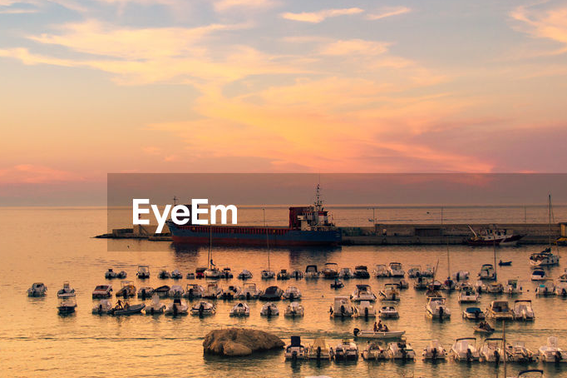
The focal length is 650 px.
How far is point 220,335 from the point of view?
195 feet

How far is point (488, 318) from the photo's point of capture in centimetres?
7407

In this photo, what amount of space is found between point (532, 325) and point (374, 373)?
28610 mm

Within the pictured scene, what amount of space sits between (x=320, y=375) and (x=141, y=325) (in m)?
29.6

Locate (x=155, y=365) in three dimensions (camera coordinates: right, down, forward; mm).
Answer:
(-10804, 15027, 54278)

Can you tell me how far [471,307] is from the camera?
7838 centimetres

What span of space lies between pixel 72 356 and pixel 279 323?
24.2 meters

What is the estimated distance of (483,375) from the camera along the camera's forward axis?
164 ft

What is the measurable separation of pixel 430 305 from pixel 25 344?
45.2 m

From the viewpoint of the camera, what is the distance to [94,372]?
52.5 m

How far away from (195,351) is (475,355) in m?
24.9

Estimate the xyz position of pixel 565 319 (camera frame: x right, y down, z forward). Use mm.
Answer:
(32103, 14986, 74608)

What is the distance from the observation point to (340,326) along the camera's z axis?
7129 centimetres

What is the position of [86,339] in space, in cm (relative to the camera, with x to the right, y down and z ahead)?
(-2028, 1558, 6608)

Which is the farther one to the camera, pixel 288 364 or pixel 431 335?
pixel 431 335

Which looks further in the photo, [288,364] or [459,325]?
[459,325]

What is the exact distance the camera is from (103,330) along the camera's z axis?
70723mm

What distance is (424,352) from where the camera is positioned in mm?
55971

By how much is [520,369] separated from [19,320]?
5742cm

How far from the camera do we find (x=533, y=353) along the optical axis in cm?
5512
